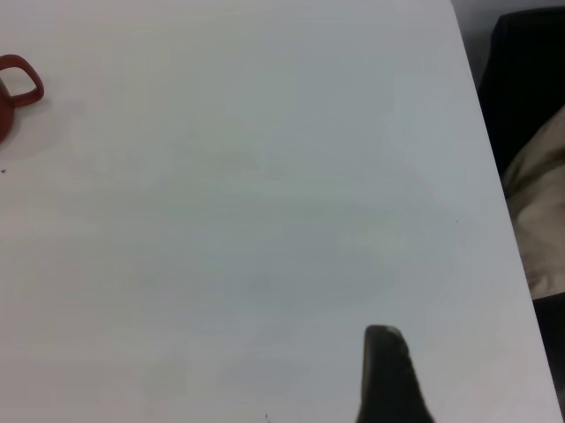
<question>How far does the surface at (278, 330) lie from the point of view of this shot, in metres? Roughly is fine.</question>
<answer>~0.45 m</answer>
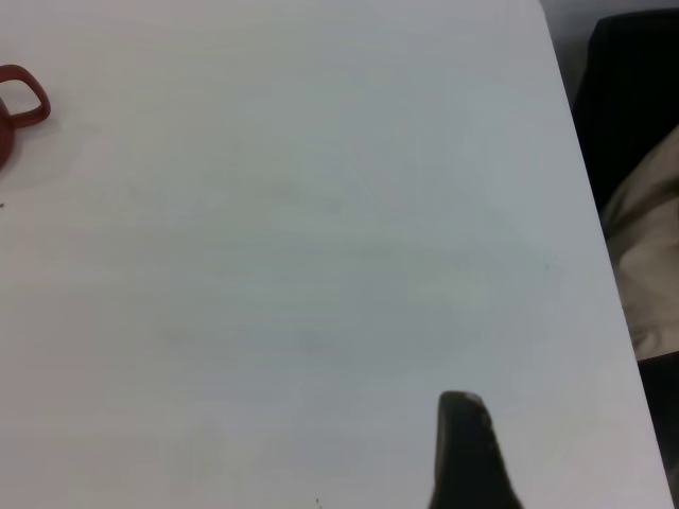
<question>How far does the surface at (597, 473) lie from the point of view of this shot, in metres? Roughly is fine.</question>
<answer>~0.44 m</answer>
